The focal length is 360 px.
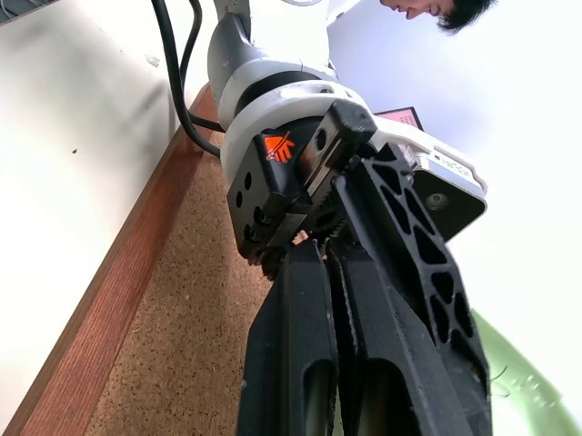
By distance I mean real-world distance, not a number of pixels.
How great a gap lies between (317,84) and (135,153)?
11.3 cm

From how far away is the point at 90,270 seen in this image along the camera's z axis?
0.144 meters

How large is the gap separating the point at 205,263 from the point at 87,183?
6.8 cm

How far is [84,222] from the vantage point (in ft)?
0.498

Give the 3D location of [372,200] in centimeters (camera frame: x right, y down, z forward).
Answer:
(2.4, -0.5, 9.8)

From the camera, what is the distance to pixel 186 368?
15.2 cm

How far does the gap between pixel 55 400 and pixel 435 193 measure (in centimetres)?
14.6

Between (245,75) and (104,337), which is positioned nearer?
(104,337)

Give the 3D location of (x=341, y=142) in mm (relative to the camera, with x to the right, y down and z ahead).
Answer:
(15, -20, 96)

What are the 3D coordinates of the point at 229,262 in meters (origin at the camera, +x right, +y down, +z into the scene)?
(-0.032, 0.025, 0.203)

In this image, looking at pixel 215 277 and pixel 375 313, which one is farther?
pixel 215 277

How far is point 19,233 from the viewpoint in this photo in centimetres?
13.0

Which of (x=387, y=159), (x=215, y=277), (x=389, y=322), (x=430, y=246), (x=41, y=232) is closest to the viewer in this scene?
(x=389, y=322)

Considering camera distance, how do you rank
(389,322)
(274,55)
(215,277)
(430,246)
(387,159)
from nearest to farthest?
(389,322)
(430,246)
(387,159)
(274,55)
(215,277)

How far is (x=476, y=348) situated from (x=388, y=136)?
83mm

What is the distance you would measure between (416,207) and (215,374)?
0.118 m

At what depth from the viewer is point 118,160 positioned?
7.15 inches

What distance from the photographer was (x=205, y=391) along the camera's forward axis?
0.154 m

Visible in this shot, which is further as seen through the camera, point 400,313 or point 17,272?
point 17,272

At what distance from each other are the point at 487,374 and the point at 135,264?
13.3 centimetres

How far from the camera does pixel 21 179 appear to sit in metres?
0.140

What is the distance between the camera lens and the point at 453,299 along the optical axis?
84mm

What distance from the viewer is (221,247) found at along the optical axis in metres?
0.204
